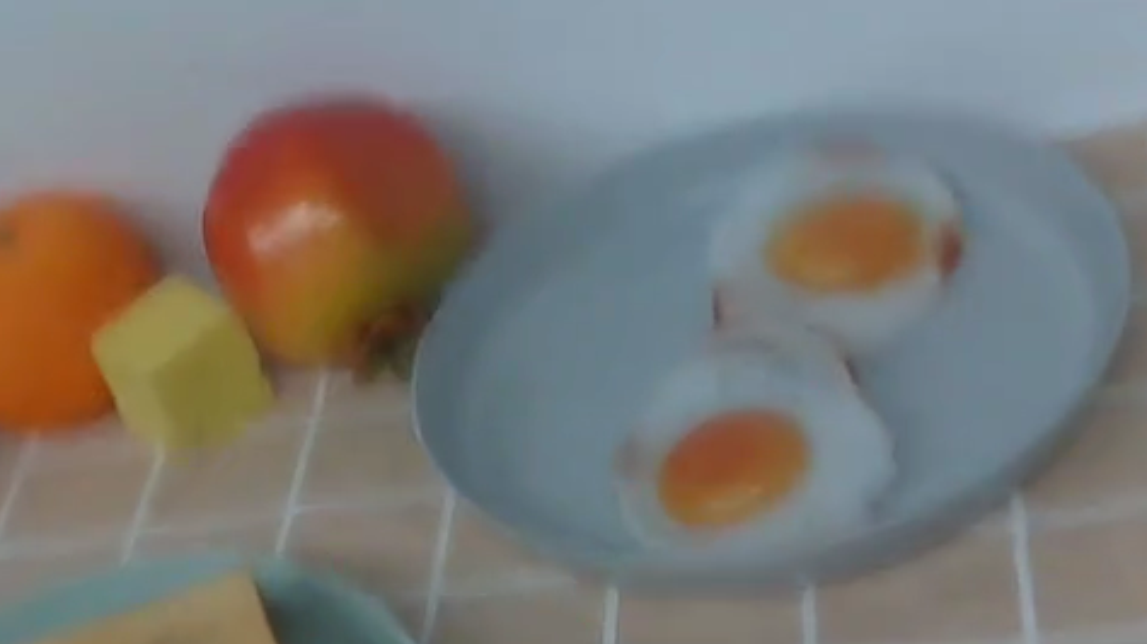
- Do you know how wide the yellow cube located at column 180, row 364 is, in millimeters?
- 45 millimeters
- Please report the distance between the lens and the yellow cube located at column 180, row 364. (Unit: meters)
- 0.649 meters
